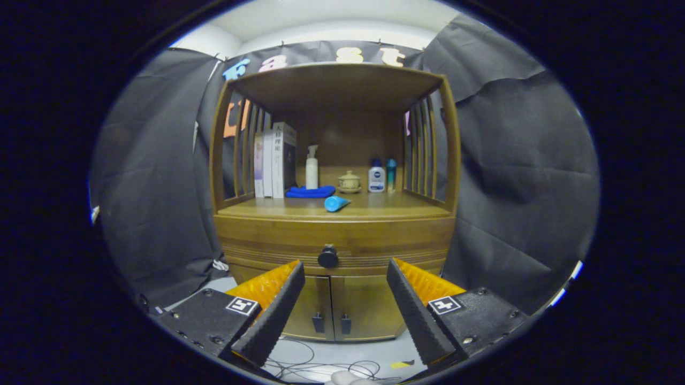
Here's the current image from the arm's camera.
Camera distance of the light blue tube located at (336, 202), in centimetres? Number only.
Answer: 34.2
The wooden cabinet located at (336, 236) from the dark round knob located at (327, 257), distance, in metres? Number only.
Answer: 0.048
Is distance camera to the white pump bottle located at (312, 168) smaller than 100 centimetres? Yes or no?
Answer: yes
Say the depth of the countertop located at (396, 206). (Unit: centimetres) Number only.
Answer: 38.7
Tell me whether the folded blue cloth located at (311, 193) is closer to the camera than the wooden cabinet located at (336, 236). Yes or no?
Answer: no
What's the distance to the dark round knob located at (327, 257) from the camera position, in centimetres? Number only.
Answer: 27.2
